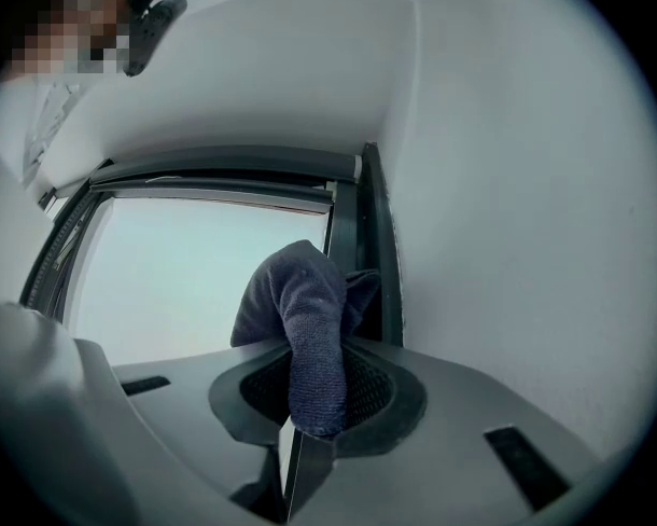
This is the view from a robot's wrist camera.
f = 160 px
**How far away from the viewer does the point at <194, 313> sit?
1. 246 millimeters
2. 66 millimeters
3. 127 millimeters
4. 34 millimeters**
1

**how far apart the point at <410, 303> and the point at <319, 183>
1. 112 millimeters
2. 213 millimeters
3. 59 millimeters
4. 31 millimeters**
2

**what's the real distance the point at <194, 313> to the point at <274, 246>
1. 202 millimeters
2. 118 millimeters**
1

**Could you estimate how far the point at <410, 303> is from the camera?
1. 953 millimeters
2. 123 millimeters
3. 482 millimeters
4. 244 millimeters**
2

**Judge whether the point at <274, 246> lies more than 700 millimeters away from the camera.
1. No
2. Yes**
1

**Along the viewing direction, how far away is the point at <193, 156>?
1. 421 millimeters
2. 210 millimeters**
2

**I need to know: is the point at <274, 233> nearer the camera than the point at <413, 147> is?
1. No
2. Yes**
1

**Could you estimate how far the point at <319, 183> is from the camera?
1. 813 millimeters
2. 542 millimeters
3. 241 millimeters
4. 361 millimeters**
3

